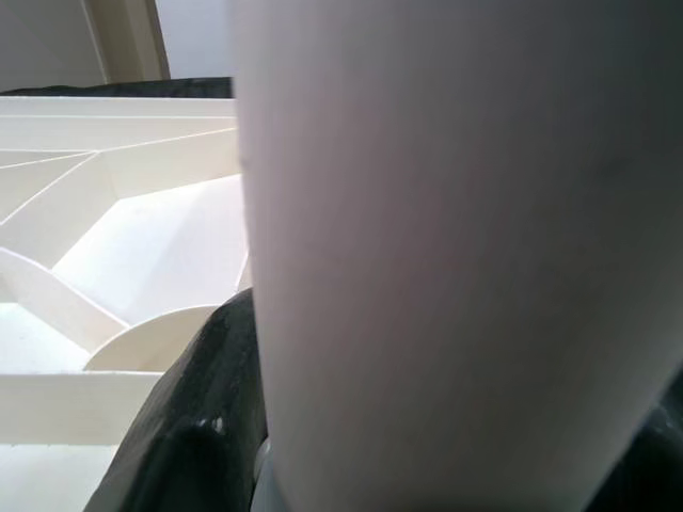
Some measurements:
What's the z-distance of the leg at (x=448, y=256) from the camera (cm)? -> About 5.0 centimeters
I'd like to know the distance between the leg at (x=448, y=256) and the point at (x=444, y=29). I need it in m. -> About 0.024 meters
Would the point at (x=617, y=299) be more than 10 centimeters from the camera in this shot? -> No
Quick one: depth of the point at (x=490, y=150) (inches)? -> About 1.8 inches
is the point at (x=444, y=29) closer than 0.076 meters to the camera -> Yes
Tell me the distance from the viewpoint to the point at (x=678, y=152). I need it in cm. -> About 4.4 centimeters
